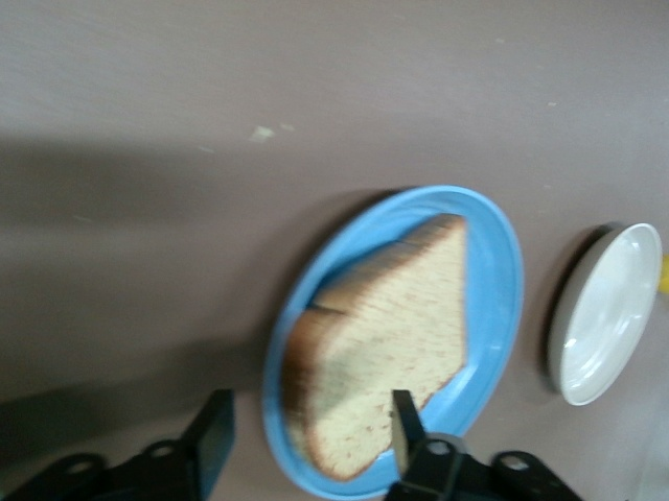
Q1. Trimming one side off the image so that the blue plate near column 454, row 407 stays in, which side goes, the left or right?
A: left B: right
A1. A

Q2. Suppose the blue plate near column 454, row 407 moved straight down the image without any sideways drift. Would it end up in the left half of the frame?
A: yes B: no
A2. B

